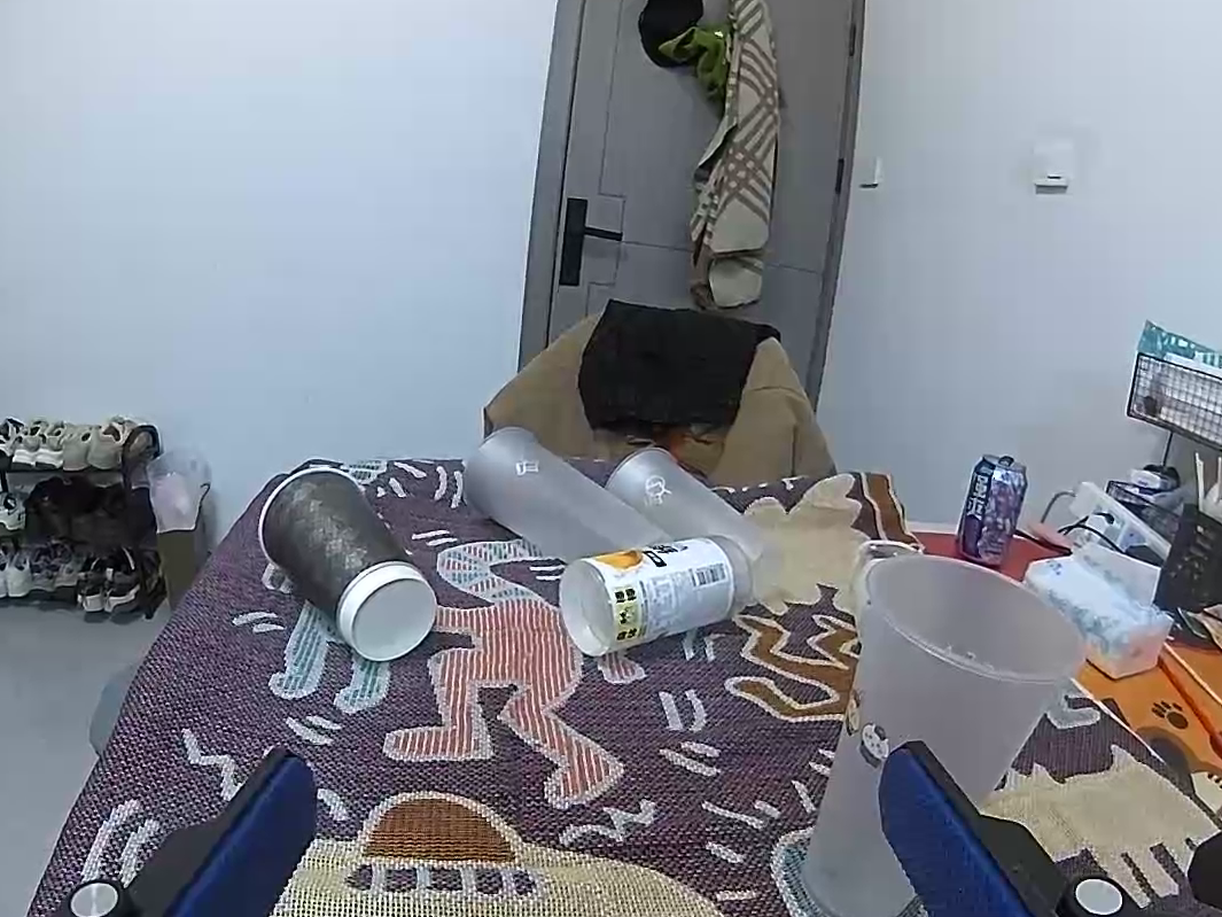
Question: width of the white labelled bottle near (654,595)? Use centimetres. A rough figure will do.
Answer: About 6 centimetres

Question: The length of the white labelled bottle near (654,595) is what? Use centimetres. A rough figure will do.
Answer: About 13 centimetres

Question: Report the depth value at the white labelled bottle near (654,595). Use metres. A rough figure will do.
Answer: About 0.45 metres

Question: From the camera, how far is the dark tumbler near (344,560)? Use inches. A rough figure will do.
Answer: About 16 inches

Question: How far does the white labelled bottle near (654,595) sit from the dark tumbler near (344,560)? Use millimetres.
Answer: About 195 millimetres

